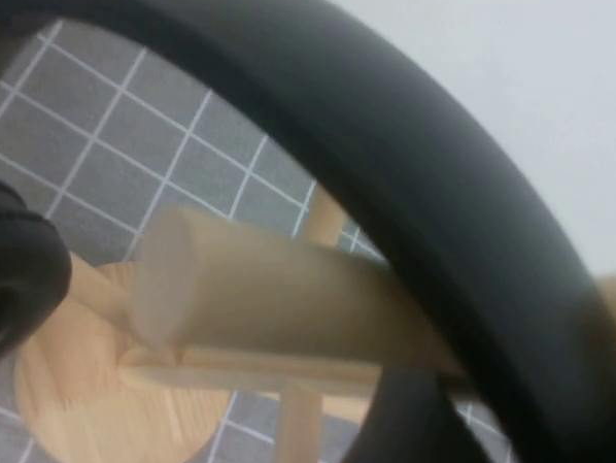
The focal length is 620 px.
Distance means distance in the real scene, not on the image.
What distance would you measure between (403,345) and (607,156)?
706 millimetres

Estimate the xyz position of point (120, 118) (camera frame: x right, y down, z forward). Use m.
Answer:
(-0.119, -0.072, 0.396)

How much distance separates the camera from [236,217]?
42.4 centimetres

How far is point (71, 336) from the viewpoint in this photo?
326 millimetres

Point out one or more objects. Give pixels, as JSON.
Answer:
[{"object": "headband", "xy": [412, 163]}, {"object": "top peg", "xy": [269, 298]}]

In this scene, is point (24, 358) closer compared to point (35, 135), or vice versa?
point (24, 358)

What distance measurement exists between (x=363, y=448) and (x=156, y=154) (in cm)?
37.6

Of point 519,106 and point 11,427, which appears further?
point 519,106

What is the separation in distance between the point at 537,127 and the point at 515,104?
3.5cm

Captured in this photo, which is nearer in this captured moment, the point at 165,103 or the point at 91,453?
the point at 91,453

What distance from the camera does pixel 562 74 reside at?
0.66m

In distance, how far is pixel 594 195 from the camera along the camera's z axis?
2.216ft

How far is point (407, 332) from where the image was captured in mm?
76

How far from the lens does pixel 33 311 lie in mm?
188

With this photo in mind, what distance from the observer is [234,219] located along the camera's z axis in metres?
0.42

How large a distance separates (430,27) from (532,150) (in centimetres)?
16.2

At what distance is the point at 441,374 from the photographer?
3.17 inches

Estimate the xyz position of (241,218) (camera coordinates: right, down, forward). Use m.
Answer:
(-0.046, -0.009, 0.425)
